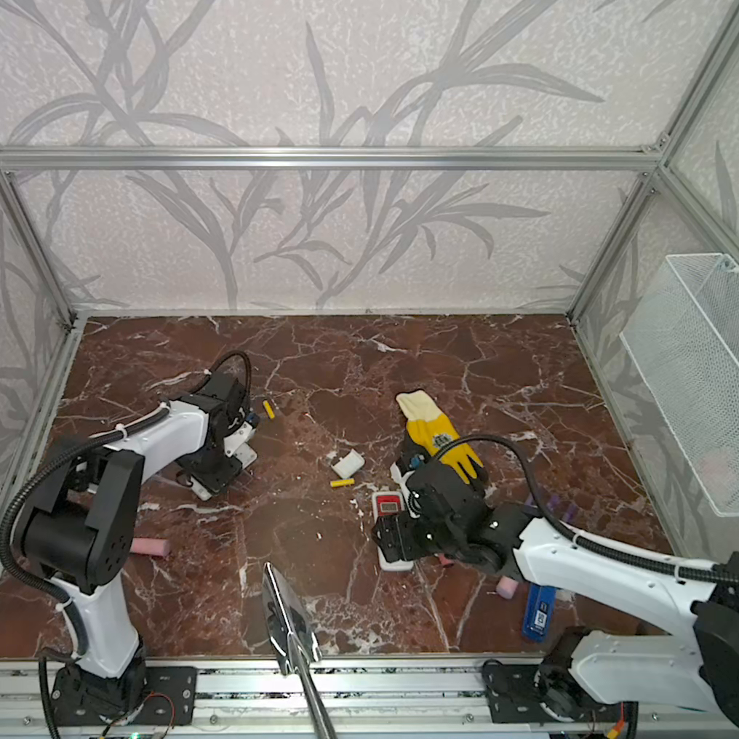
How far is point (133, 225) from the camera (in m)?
1.107
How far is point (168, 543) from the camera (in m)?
0.882
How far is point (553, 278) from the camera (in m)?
1.224
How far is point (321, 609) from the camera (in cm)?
83.7
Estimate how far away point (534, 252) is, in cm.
117.7
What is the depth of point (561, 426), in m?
1.057
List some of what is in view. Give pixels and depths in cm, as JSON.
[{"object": "white wire basket", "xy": [726, 414], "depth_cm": 81.8}]
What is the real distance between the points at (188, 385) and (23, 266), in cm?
42.2
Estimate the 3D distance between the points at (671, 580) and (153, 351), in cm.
98.4
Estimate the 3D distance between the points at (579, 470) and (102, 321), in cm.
105.6
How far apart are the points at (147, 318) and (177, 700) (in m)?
0.796
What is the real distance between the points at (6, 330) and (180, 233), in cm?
39.3
